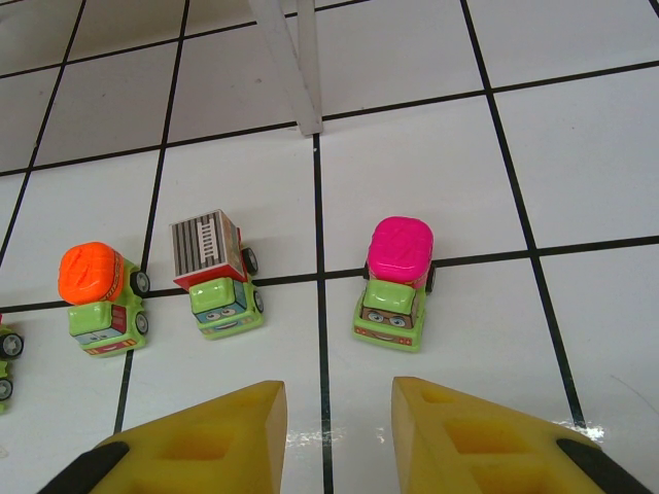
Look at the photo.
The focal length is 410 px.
<question>Please tell me the depth of the orange-topped vehicle @ (104,285) as seen from the camera. I need it in centimeters. Return JSON.</question>
<answer>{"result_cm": 18.6}</answer>
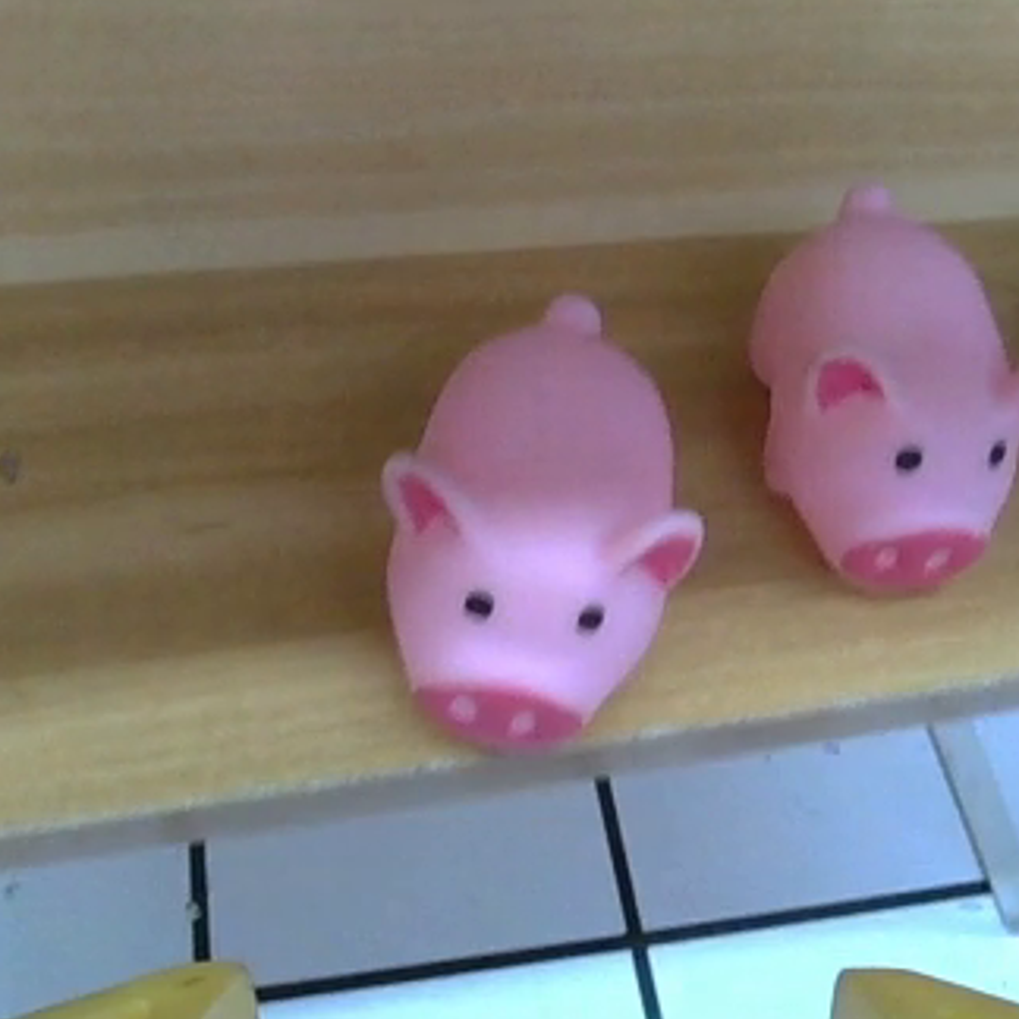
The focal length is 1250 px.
<question>Please tell me the depth of the pink pig @ (542,548) as seen from the camera. I need it in centimeters. Return JSON.</question>
<answer>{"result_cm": 12.5}</answer>
